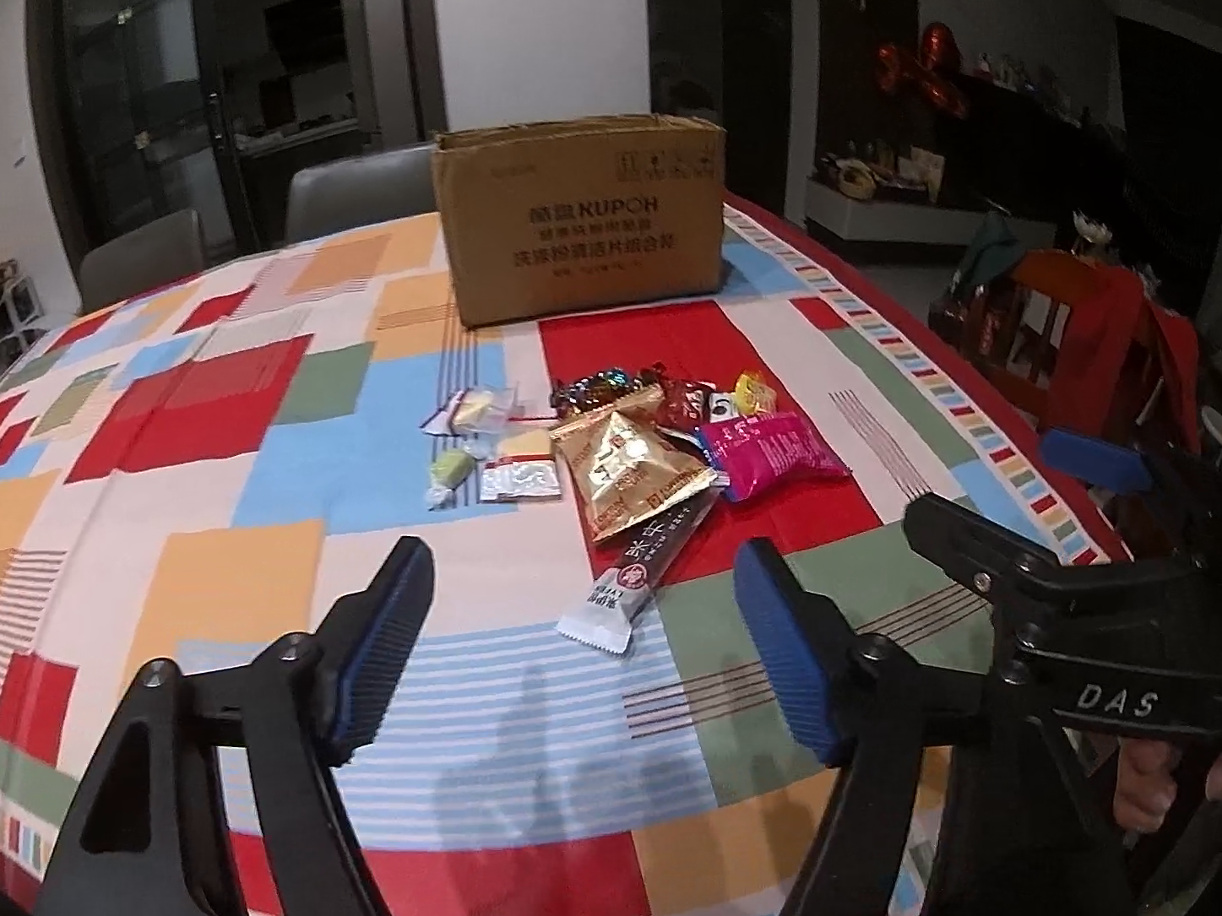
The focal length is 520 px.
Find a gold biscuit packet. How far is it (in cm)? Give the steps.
Pixel: (629, 474)
Edges: (609, 404), (658, 514)
Span in pixels = sqrt((658 - 609)^2 + (514 - 404)^2) = 120 px
Real span: about 6.2 cm
Depth = focal length * real span / span in pixels = 520 * 6.2 / 120 = 26.9 cm
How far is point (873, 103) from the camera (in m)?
2.009
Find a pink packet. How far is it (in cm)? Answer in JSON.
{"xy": [756, 450], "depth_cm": 26.1}
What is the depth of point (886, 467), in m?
0.275
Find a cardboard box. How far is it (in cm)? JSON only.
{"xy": [591, 210], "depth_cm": 38.4}
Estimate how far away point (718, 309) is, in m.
0.435
